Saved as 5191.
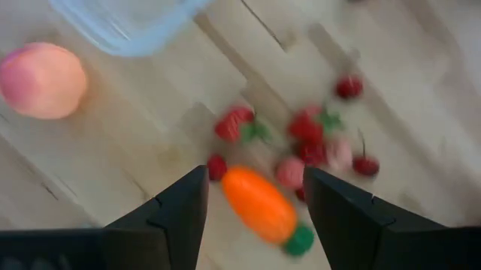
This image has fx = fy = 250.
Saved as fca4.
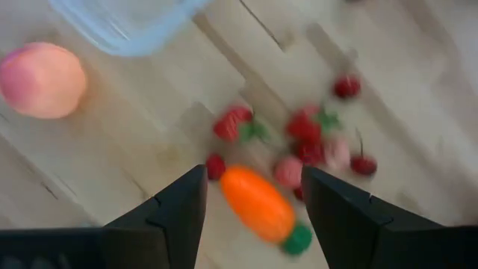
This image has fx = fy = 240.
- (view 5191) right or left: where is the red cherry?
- right
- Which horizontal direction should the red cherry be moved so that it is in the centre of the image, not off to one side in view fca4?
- left
